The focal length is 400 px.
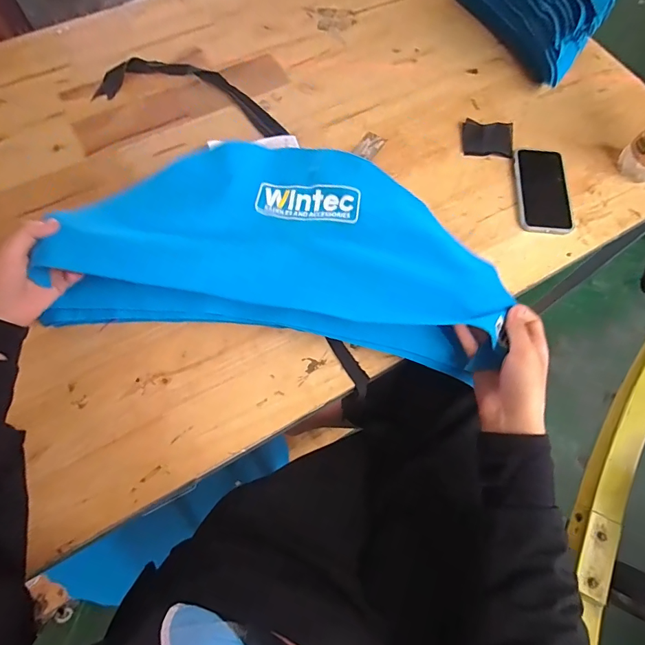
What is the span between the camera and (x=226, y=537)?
1.558ft

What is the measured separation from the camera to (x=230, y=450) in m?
0.454

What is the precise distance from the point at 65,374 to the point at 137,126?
386mm

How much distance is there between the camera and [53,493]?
429mm

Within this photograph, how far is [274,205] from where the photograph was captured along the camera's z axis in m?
0.489

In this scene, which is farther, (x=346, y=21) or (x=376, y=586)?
(x=346, y=21)

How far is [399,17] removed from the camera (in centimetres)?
73.0

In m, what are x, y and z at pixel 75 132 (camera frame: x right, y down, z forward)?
(-0.371, -0.285, 0.606)

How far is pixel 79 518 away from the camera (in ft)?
1.376

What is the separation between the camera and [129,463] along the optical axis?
0.444 metres

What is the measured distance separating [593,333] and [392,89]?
3.783 feet

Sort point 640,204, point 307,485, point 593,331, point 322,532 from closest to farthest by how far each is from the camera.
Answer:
point 322,532 → point 307,485 → point 640,204 → point 593,331

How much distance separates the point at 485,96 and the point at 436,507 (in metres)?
0.636

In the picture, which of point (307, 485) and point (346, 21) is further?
point (346, 21)

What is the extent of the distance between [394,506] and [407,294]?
0.244 meters

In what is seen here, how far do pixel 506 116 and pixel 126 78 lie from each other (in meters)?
0.611

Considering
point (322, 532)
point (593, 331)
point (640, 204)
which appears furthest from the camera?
point (593, 331)

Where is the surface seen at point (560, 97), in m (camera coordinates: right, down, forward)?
(0.395, -0.375, 0.672)

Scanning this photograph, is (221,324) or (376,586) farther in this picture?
(221,324)

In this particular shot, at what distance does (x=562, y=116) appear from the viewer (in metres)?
0.654

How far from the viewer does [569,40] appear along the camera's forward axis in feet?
1.970

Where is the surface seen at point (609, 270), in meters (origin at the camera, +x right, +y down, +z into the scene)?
(1.035, -0.187, 1.456)

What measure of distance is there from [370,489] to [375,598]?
4.37 inches
